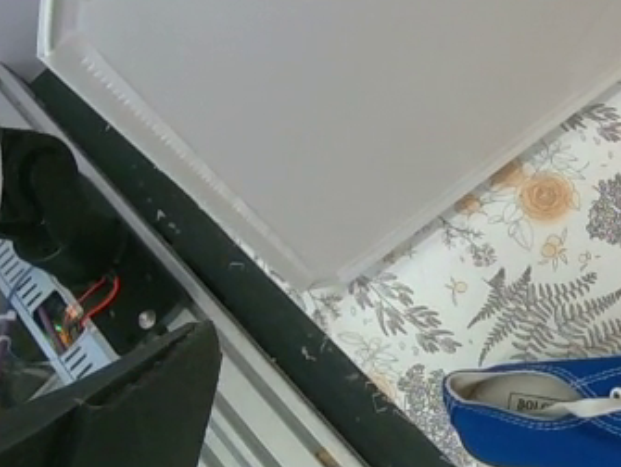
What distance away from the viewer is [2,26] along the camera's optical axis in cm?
80.7

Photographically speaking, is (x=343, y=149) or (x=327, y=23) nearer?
(x=327, y=23)

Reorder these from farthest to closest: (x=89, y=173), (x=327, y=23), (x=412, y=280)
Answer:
(x=89, y=173)
(x=412, y=280)
(x=327, y=23)

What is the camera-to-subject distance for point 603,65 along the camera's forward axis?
0.478 meters

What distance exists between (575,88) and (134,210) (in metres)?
0.398

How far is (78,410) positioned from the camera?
10.0cm

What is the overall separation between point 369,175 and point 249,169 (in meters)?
0.082

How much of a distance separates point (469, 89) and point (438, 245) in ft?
0.442

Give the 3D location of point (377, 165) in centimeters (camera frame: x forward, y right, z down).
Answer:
(44.0, 4.1, -4.1)

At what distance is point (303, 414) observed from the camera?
512mm

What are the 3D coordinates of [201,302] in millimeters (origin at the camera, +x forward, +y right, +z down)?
(588, -84, 55)

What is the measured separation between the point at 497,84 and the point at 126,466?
37.8 cm

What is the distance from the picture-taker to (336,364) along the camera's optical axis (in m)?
0.532

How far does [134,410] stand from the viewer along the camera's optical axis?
0.113m

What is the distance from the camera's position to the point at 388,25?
1.198 ft

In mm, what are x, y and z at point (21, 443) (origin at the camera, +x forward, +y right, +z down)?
(89, -33, 24)

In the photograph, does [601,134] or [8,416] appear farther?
[601,134]

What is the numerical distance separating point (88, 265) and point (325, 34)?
0.334 m

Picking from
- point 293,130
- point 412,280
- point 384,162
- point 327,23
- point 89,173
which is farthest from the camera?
point 89,173

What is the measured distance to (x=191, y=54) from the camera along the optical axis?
330mm

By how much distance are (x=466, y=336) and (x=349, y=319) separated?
0.290 ft

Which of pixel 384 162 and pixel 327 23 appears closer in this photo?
pixel 327 23

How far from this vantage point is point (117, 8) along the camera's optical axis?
11.79 inches
